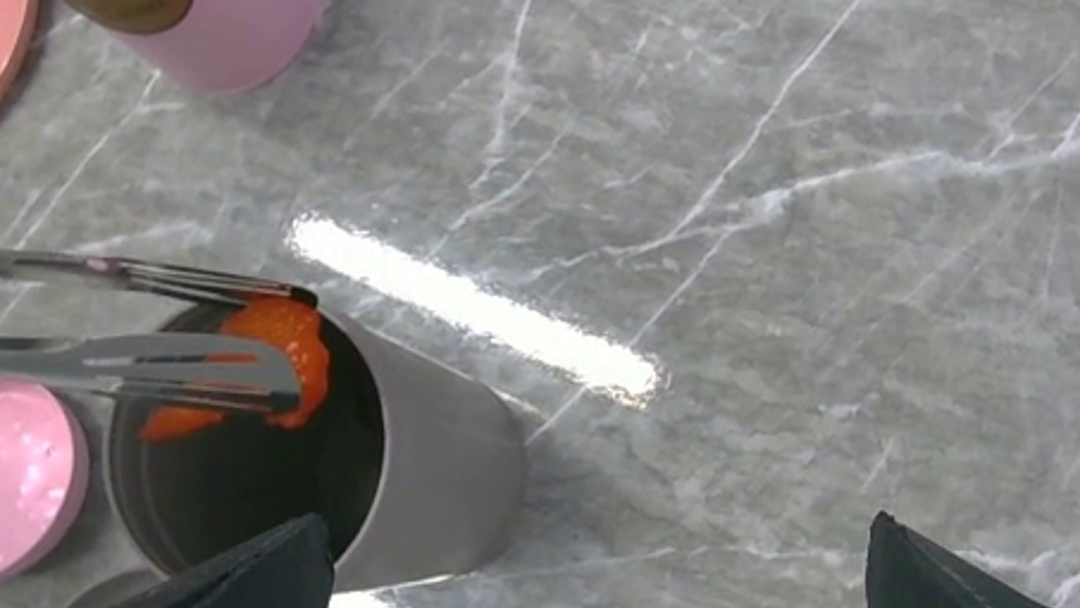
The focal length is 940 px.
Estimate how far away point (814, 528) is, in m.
0.423
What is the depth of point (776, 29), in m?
0.452
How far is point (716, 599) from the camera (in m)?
0.426
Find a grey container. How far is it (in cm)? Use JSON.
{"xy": [408, 454], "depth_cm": 31.6}
